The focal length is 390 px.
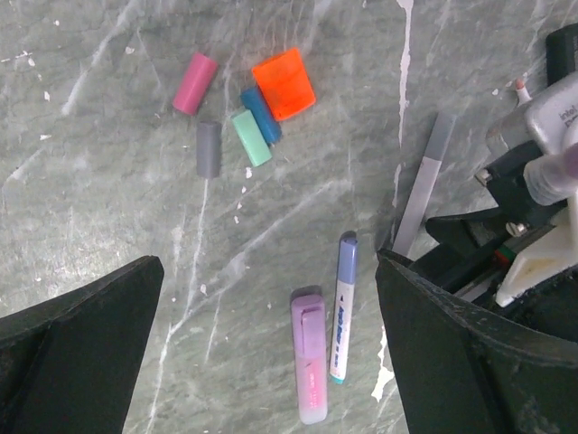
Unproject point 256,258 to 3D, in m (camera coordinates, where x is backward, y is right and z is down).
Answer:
(-0.257, -0.022, 0.027)

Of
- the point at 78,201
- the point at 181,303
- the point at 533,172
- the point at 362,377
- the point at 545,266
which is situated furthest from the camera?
the point at 362,377

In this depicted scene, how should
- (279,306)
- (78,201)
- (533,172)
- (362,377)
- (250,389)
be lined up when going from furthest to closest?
(362,377) > (250,389) > (279,306) > (78,201) > (533,172)

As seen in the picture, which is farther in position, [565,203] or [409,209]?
[409,209]

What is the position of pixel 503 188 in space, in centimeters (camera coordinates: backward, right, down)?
(-11.3, 6.2, -0.8)

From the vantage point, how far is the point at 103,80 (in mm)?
196

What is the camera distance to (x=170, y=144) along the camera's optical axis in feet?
0.708

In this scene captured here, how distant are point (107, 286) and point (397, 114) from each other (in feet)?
0.663

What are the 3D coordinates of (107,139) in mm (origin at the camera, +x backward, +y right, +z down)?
(-206, -97, -41)

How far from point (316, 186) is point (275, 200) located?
2.8 cm

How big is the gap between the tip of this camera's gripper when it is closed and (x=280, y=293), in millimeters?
129

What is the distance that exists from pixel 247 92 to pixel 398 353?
0.152 metres

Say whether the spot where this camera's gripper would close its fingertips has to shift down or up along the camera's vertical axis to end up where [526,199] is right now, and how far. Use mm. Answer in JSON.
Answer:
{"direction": "up", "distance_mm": 23}

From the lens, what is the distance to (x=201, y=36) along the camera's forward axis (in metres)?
0.201

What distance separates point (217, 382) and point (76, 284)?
12.4cm

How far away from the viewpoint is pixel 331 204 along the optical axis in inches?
10.15

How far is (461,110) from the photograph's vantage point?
0.258 meters

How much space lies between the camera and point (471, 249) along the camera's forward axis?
237 millimetres

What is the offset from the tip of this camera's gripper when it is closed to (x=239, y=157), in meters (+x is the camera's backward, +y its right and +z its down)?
(-0.080, -0.021, -0.053)

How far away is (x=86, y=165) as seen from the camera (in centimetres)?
20.8

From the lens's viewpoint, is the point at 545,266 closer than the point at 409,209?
Yes

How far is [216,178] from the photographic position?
23.0 centimetres

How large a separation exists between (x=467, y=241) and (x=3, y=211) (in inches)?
10.43

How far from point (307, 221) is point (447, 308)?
0.547ft

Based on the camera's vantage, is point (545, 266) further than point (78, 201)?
No

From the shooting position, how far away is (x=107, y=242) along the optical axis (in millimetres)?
227

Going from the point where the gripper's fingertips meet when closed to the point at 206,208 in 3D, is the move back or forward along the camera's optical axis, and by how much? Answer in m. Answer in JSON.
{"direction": "forward", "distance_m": 0.086}
